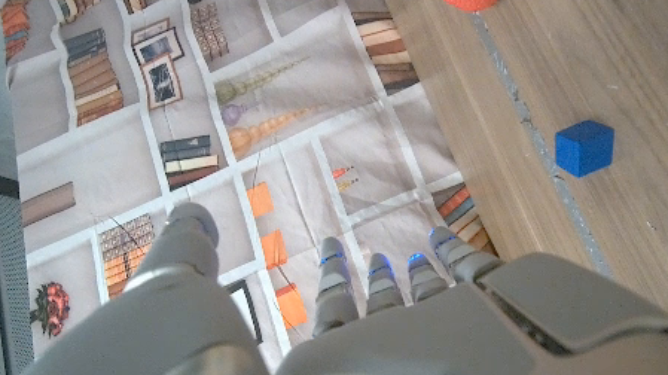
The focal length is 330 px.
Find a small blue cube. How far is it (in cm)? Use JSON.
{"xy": [585, 148], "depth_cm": 22.4}
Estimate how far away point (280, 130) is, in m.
0.631
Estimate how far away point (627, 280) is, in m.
0.263
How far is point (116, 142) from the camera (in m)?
0.667
